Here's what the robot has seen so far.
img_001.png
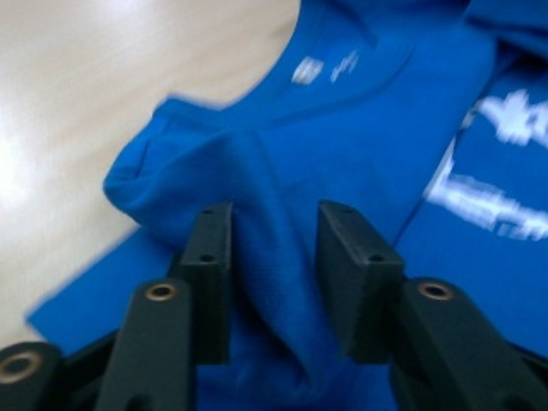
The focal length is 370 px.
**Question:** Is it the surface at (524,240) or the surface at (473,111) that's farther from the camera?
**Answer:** surface at (473,111)

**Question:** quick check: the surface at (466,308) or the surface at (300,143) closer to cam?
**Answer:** surface at (466,308)

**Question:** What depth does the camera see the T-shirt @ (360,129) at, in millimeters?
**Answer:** 172

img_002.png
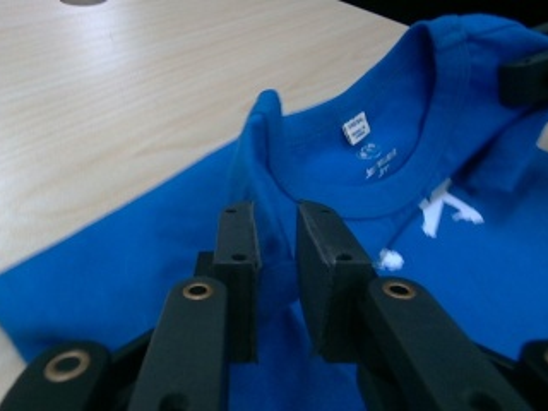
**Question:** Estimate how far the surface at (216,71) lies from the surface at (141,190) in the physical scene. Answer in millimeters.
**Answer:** 148

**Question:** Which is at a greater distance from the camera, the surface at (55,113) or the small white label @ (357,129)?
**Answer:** surface at (55,113)

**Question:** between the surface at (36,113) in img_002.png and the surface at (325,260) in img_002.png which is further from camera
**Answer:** surface at (36,113) in img_002.png

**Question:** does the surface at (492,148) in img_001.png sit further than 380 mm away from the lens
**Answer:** Nope

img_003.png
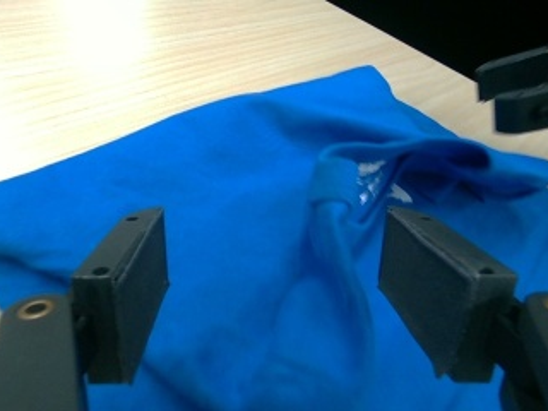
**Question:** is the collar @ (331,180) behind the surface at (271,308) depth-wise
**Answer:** Yep

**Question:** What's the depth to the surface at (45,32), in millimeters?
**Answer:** 275

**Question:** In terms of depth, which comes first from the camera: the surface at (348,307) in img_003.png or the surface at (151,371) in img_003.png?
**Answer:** surface at (151,371) in img_003.png

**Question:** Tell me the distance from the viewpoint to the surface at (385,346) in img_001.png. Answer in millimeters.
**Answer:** 78

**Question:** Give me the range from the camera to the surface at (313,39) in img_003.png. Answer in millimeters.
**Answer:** 390

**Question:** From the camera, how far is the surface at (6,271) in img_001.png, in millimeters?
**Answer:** 136

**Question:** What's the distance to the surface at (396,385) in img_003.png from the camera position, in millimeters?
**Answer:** 157

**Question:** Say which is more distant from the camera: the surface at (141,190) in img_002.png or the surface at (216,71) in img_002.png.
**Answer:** surface at (216,71) in img_002.png

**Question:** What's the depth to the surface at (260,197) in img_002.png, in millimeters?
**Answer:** 139

